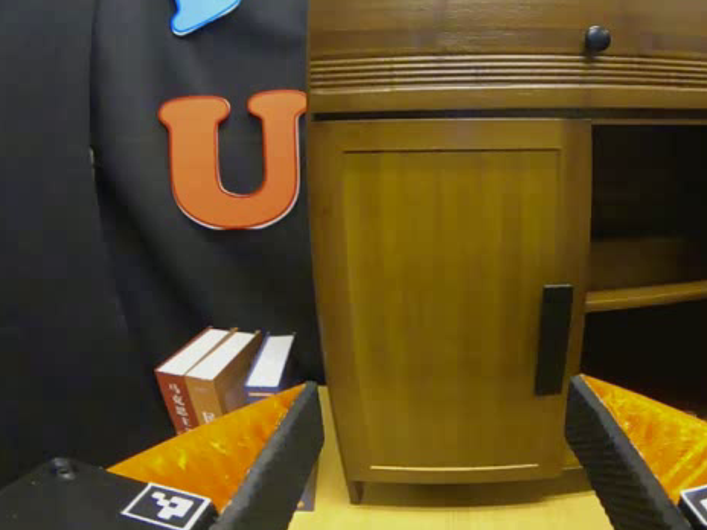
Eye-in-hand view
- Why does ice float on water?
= Ice floats because it is less dense than liquid water.
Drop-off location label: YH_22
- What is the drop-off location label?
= YH_22
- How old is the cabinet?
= I can't tell the cabinet's age from the photo.
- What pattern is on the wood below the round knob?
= Horizontal grooves
- Depth-wise, which is further back, the spot at column 265, row 309 or the spot near column 547, row 76?
= spot at column 265, row 309
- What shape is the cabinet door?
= Rectangular
